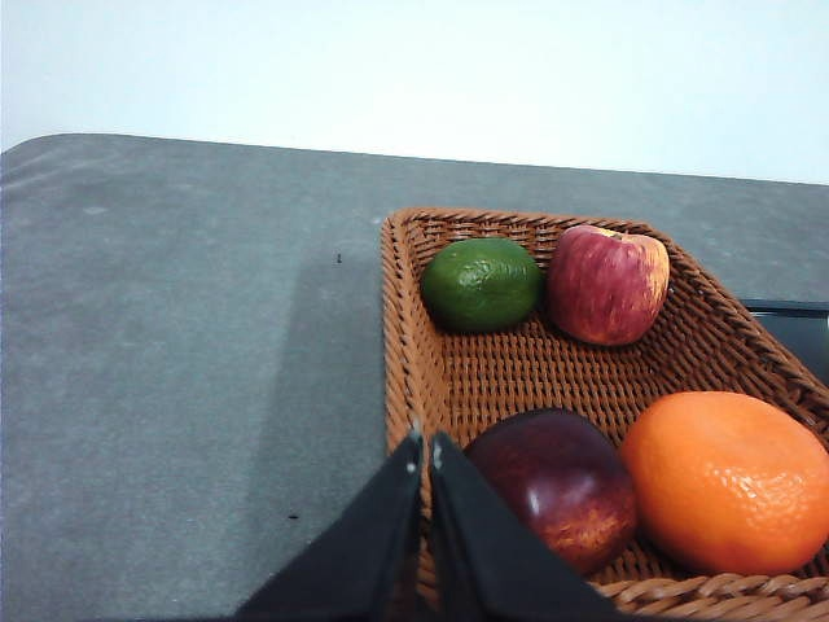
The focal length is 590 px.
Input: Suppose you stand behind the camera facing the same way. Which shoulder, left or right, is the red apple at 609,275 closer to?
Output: right
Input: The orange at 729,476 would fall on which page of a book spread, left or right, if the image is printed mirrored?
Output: left
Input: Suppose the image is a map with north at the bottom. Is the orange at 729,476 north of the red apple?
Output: yes
